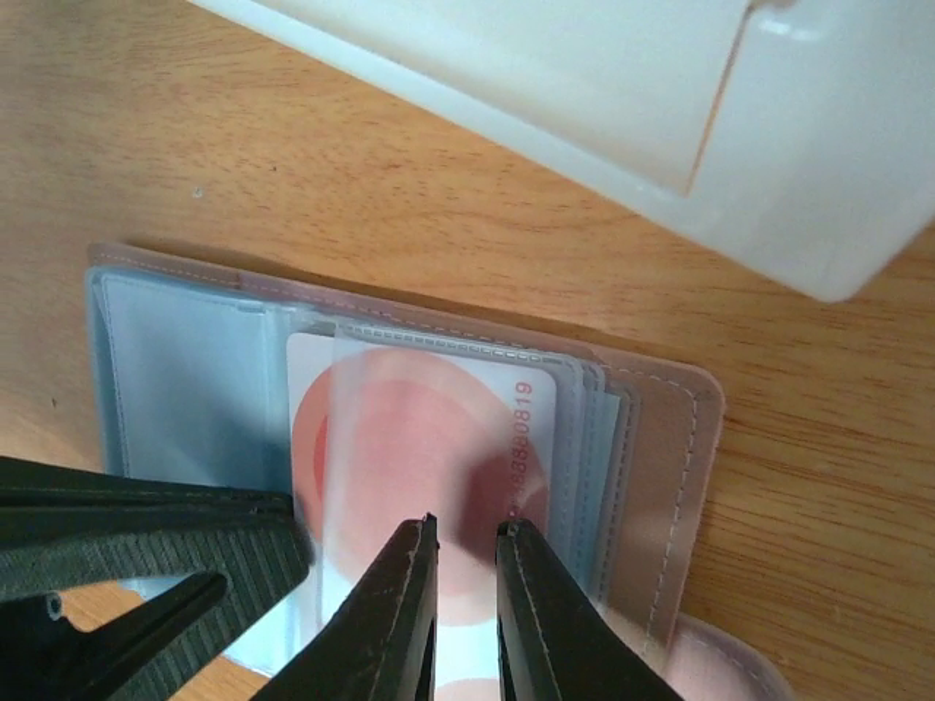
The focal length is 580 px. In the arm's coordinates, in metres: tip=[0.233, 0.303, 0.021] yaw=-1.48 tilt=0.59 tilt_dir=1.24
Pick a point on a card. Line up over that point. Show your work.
Card: pixel (424, 424)
Going straight down, the gripper lands at: (483, 535)
Offset right in the image ≈ -0.011 m
Offset up in the image ≈ 0.019 m
Image right, in the arm's axes = (cos(yaw), sin(yaw)) = (cos(-1.48), sin(-1.48)) = (0.091, -0.996)
Image up, in the arm's axes = (-sin(yaw), cos(yaw)) = (0.996, 0.091)
Move = offset right * image right + offset up * image up = -0.011 * (0.091, -0.996) + 0.019 * (0.996, 0.091) = (0.018, 0.013) m
Goal = tip + move = (0.233, 0.303) + (0.018, 0.013) = (0.251, 0.316) m
Length of the move = sqrt(0.018^2 + 0.013^2) = 0.022 m
Lined up already (within 0.02 m)? 0.022 >= 0.02, so no
